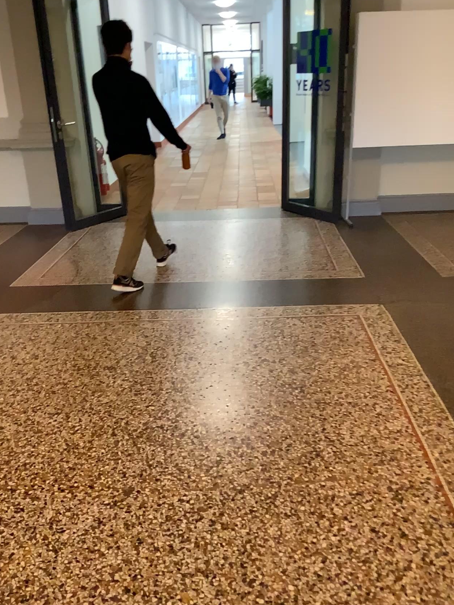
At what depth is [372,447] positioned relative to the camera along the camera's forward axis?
94.2 inches

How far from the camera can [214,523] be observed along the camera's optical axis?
2022 millimetres

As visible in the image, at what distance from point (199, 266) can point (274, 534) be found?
2.95 m

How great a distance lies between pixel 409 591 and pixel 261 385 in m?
1.32

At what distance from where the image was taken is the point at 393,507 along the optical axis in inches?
81.4

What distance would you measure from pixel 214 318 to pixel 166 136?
1.36 m

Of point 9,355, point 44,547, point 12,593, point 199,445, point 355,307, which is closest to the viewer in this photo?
point 12,593

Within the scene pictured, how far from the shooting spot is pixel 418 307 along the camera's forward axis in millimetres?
3794

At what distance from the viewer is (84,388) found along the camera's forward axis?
2.94 meters

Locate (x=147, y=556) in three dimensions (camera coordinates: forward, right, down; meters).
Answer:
(1.89, -0.26, 0.84)

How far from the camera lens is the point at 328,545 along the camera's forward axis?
6.26 ft

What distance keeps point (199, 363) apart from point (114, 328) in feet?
2.46

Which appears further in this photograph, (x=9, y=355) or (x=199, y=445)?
(x=9, y=355)

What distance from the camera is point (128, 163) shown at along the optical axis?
4.06m

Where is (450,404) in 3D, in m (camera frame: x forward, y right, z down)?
(2.67, 1.04, 0.47)

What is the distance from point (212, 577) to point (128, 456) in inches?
29.1

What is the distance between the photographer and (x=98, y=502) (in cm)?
215

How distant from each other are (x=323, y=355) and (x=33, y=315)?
1989mm

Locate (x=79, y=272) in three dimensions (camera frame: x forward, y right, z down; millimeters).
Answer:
(4717, -1209, -250)

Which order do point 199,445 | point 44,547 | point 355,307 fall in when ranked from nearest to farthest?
point 44,547, point 199,445, point 355,307

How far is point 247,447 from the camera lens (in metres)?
2.44

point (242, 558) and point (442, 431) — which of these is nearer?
point (242, 558)
